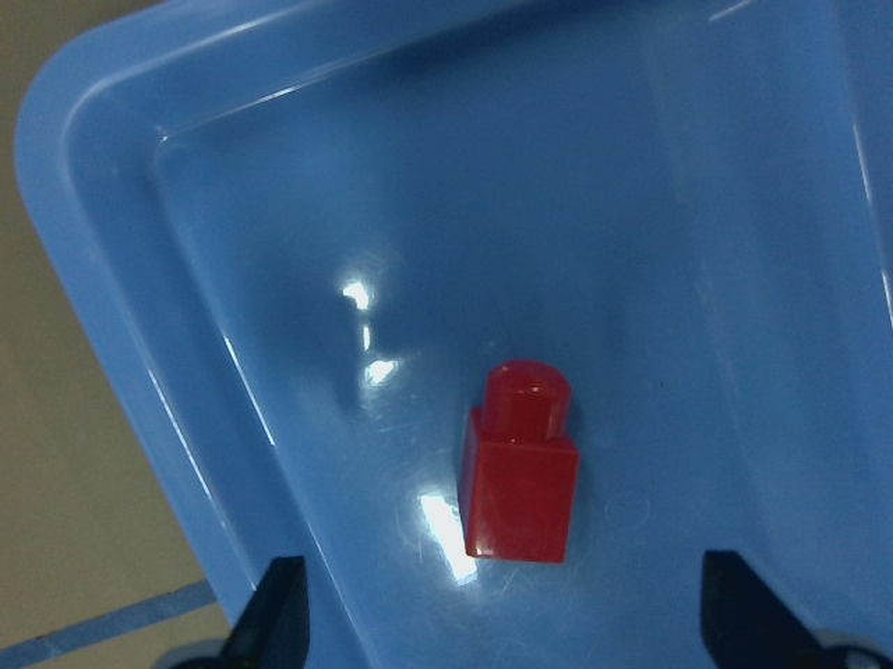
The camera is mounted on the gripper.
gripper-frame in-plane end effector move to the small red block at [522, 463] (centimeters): 0.8 right and 1.9 up
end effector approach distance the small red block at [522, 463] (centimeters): 2.6
